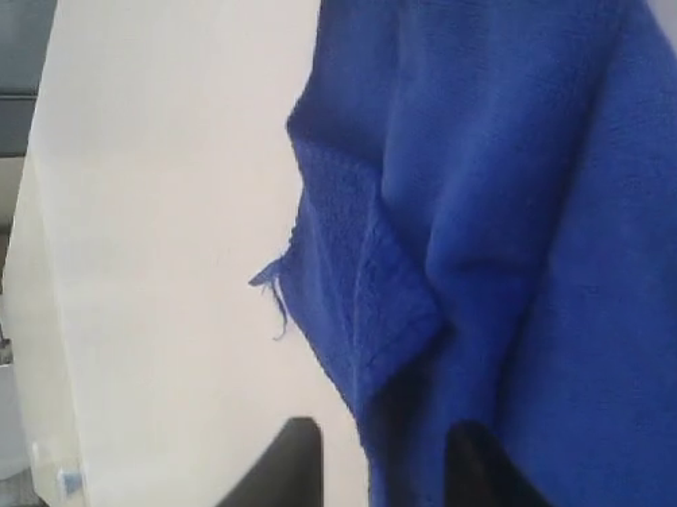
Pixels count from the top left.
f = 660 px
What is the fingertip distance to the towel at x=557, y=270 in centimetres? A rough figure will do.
6
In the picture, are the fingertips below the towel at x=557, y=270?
yes
